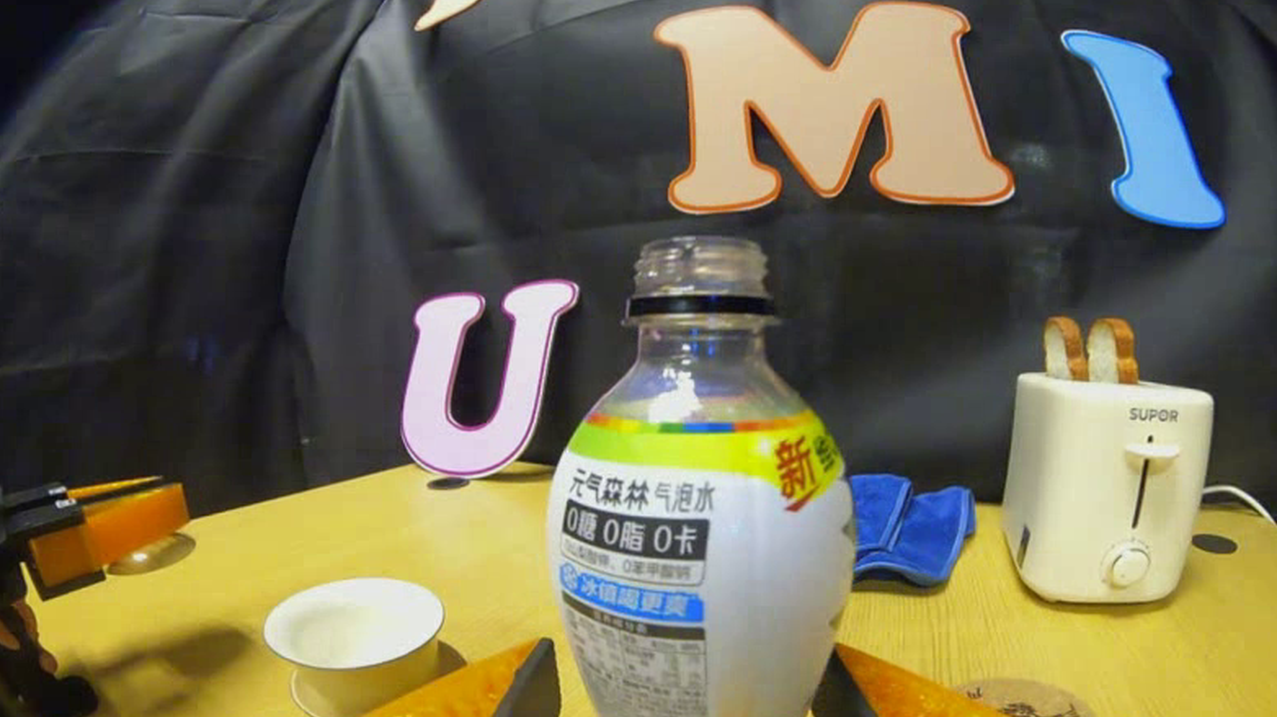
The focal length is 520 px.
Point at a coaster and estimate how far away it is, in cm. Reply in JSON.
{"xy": [1021, 704], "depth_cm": 18.3}
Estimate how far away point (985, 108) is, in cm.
40.6
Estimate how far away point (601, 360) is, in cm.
65.1
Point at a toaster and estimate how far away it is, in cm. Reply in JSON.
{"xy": [1109, 484], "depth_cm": 24.9}
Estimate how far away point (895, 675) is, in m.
0.112
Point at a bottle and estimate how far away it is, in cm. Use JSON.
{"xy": [703, 574], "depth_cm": 8.3}
